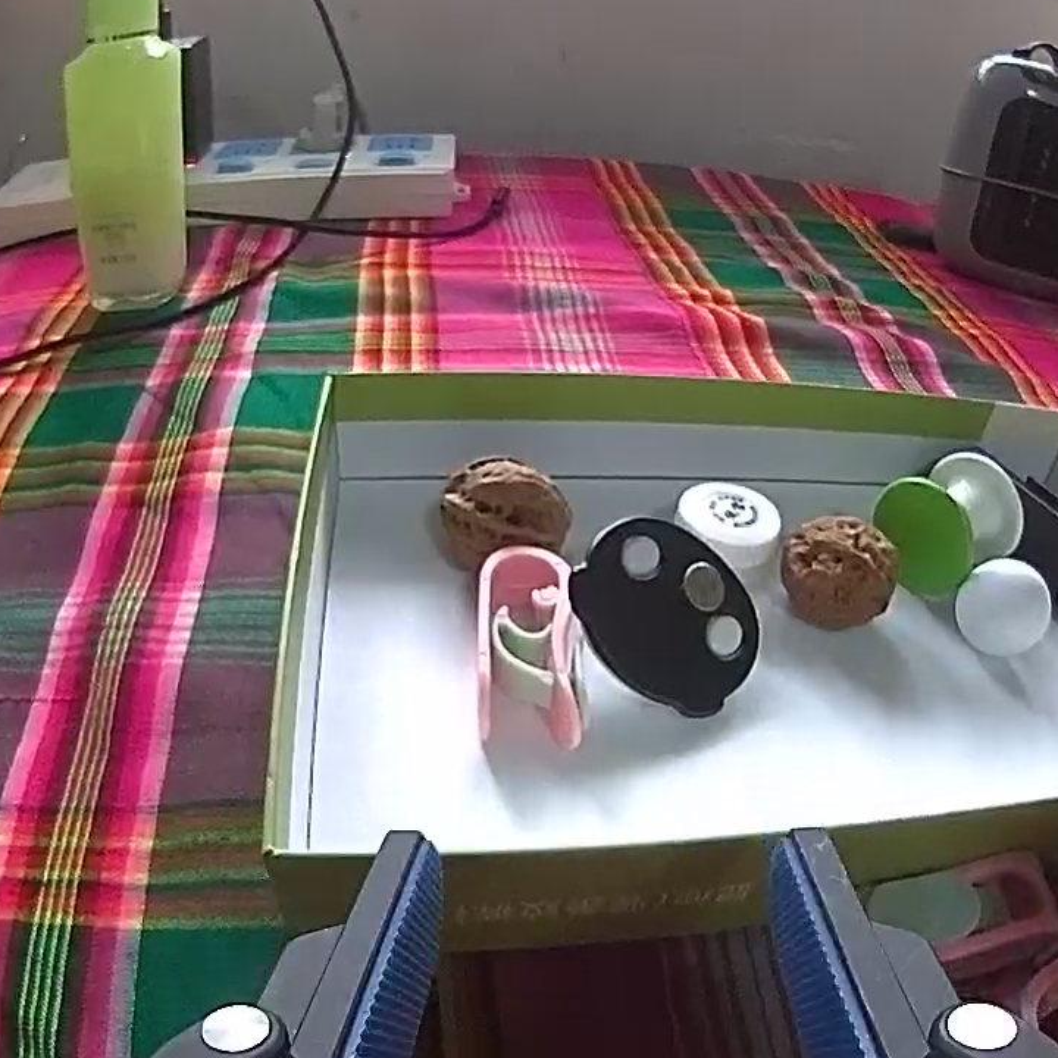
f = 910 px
The span of the black disc from edge to edge is 5 cm.
Measured from the camera, the farther of the green bottle and the walnut is the green bottle.
The longest visible dimension of the walnut is 3 cm.
In this photo, of the white cap and the pink clip, the one closer to the camera is the pink clip.
From the small heater at (1042, 177) to the walnut at (506, 512) it is 39 cm.
